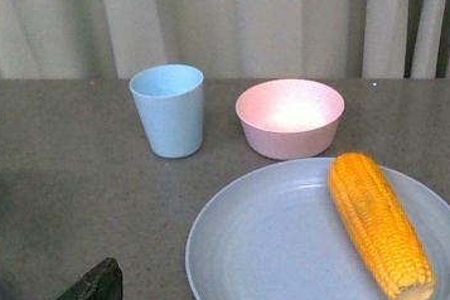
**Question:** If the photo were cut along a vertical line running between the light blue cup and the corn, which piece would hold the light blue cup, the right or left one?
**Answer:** left

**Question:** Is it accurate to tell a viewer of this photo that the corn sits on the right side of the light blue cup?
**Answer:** yes

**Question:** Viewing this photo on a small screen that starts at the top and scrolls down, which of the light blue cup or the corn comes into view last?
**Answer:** the corn

